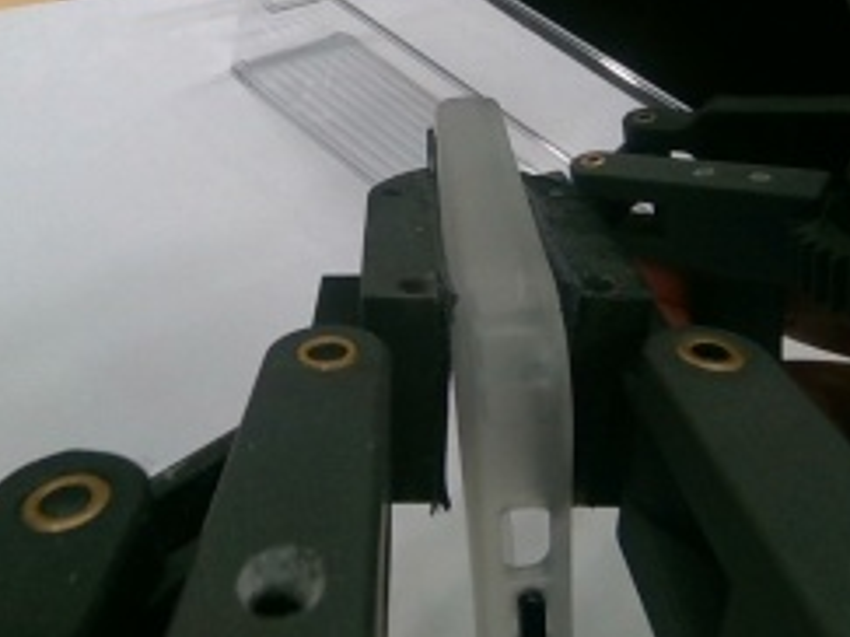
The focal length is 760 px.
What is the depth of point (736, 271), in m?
0.139
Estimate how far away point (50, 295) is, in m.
0.264
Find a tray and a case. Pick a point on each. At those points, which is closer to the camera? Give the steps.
Tray: pixel (386, 71), depth ≈ 43.6 cm
Case: pixel (487, 246), depth ≈ 8.9 cm
Depths: 8.9 < 43.6
Closer to the camera: case
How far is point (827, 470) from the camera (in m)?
0.058
